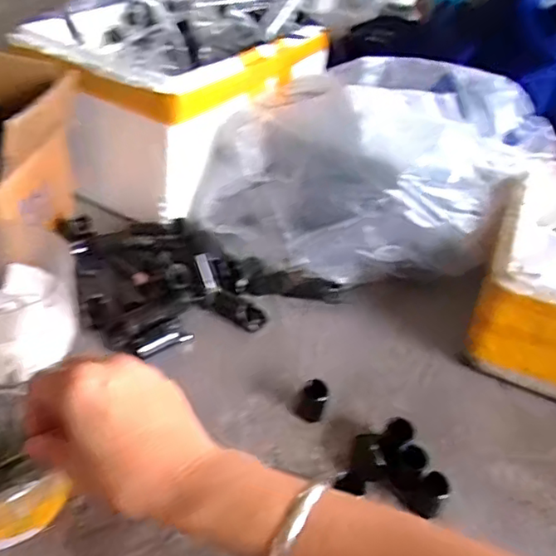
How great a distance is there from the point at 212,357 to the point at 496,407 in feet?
0.80

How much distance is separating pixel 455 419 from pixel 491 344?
0.242 feet

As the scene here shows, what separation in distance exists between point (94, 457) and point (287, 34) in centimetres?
57.7

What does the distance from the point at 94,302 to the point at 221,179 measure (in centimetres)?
18.6

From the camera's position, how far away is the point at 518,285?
478 millimetres

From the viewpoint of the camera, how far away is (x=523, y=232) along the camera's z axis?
2.211 ft

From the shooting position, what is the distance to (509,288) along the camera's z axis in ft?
1.57

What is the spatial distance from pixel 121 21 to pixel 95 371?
54.6 cm

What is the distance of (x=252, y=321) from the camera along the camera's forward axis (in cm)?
53.9

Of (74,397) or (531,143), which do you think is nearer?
(74,397)

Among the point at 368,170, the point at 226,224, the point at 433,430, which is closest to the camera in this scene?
the point at 433,430

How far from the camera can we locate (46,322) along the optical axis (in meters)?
0.47

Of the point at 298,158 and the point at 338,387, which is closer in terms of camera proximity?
the point at 338,387

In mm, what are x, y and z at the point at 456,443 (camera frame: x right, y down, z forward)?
(141, 131, 465)

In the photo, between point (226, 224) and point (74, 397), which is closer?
point (74, 397)

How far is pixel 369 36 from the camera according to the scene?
3.016ft

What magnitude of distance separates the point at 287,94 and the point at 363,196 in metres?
0.18

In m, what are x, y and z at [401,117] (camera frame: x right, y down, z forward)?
(0.117, -0.152, 0.567)

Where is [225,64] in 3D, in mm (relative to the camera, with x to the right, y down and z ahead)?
(-54, -221, 622)

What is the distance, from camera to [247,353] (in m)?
0.52

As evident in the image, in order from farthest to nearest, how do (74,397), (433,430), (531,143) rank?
(531,143), (433,430), (74,397)

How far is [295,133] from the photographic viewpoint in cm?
56.7

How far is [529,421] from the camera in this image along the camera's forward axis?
0.49 m
